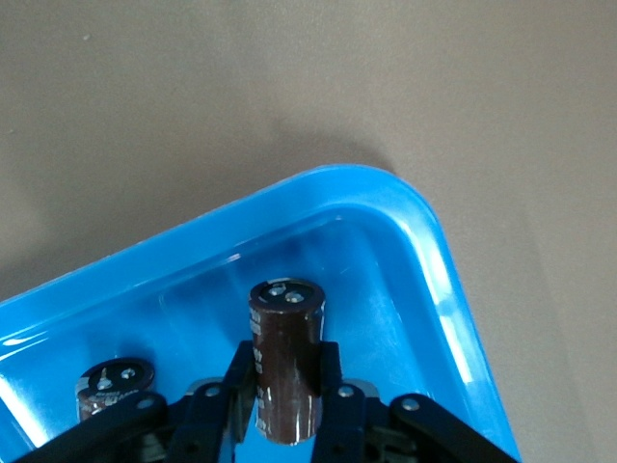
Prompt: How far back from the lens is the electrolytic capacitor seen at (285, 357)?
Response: 13.6 centimeters.

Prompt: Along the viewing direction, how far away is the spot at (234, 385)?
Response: 12.5 centimeters.

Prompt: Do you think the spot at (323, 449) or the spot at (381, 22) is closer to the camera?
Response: The spot at (323, 449).

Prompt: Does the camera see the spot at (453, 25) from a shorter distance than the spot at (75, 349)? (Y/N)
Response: Y.

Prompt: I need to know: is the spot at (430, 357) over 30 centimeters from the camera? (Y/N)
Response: N.

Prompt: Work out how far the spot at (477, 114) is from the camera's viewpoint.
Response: 14.7 centimeters.

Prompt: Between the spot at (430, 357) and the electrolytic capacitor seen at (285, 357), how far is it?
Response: 6.2 centimeters.

